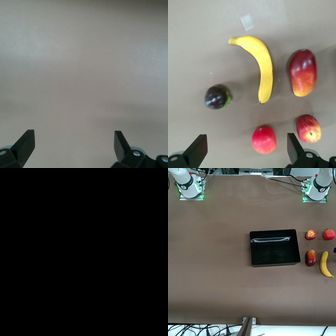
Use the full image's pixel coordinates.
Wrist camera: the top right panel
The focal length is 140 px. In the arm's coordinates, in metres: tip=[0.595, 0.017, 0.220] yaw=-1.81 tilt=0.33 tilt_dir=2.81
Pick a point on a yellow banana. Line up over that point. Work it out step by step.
Yellow banana: at (264, 67)
Where the gripper would land: (254, 74)
Offset right in the image ≈ 0.025 m
Offset up in the image ≈ 0.030 m
Image right, in the arm's axes = (cos(yaw), sin(yaw)) = (cos(-1.81), sin(-1.81)) = (-0.237, -0.972)
Image up, in the arm's axes = (-sin(yaw), cos(yaw)) = (0.972, -0.237)
Move = offset right × image right + offset up × image up = 0.025 × (-0.237, -0.972) + 0.030 × (0.972, -0.237) = (0.023, -0.031) m
Goal = tip + move = (0.595, 0.017) + (0.023, -0.031) = (0.618, -0.014) m
Distance to move = √(0.023² + (-0.031)²) = 0.039 m
Lined up already (within 0.02 m)? 0.039 ≥ 0.02, so no
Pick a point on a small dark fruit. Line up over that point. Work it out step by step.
Small dark fruit: at (216, 97)
Where the gripper would land: (254, 74)
Offset right in the image ≈ -0.098 m
Offset up in the image ≈ -0.045 m
Image right, in the arm's axes = (cos(yaw), sin(yaw)) = (cos(-1.81), sin(-1.81)) = (-0.237, -0.972)
Image up, in the arm's axes = (-sin(yaw), cos(yaw)) = (0.972, -0.237)
Move = offset right × image right + offset up × image up = -0.098 × (-0.237, -0.972) + (-0.045) × (0.972, -0.237) = (-0.021, 0.106) m
Goal = tip + move = (0.595, 0.017) + (-0.021, 0.106) = (0.574, 0.123) m
Distance to move = √((-0.021)² + 0.106²) = 0.108 m
Lined up already (within 0.02 m)? 0.108 ≥ 0.02, so no
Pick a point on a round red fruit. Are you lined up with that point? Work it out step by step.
Round red fruit: at (264, 140)
Where the gripper would land: (254, 74)
Offset right in the image ≈ 0.024 m
Offset up in the image ≈ -0.179 m
Image right, in the arm's axes = (cos(yaw), sin(yaw)) = (cos(-1.81), sin(-1.81)) = (-0.237, -0.972)
Image up, in the arm's axes = (-sin(yaw), cos(yaw)) = (0.972, -0.237)
Move = offset right × image right + offset up × image up = 0.024 × (-0.237, -0.972) + (-0.179) × (0.972, -0.237) = (-0.180, 0.019) m
Goal = tip + move = (0.595, 0.017) + (-0.180, 0.019) = (0.415, 0.036) m
Distance to move = √((-0.180)² + 0.019²) = 0.181 m
Lined up (within 0.02 m)? 0.181 ≥ 0.02, so no
